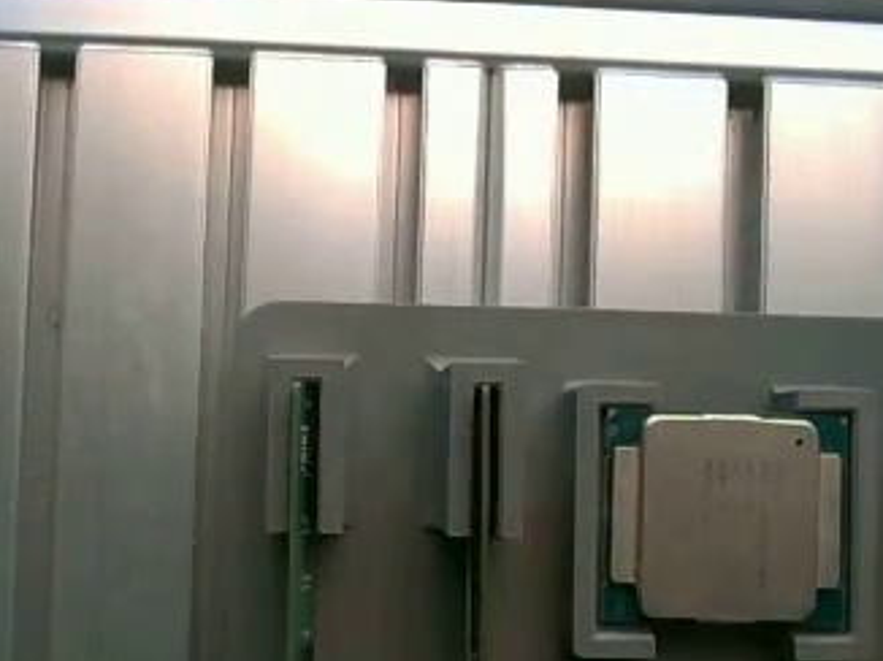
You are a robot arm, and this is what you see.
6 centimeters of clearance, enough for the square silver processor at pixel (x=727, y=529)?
yep
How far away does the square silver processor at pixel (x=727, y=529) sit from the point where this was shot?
22.2 centimeters
